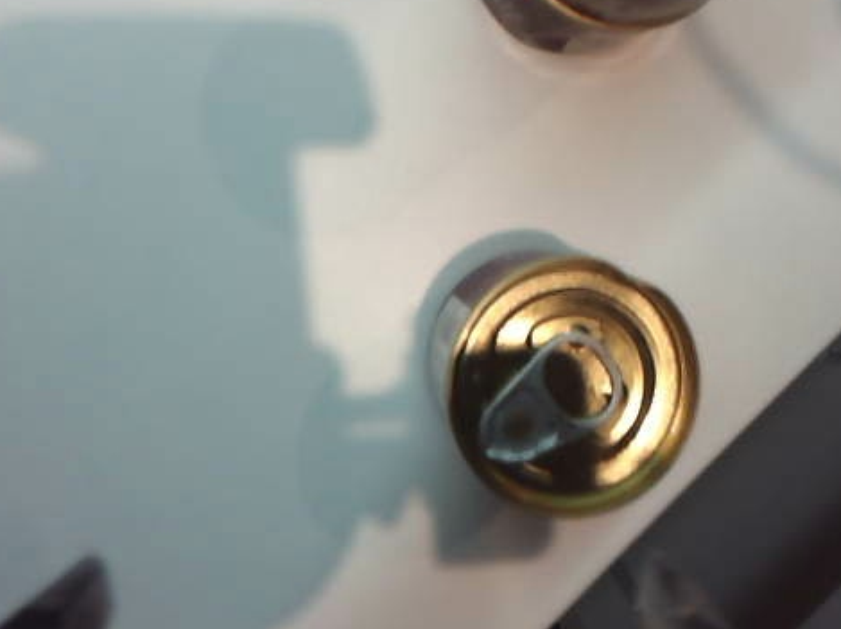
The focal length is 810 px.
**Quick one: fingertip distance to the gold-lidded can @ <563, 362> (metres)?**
0.084

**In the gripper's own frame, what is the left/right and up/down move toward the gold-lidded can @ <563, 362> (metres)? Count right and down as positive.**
(0.032, 0.022)

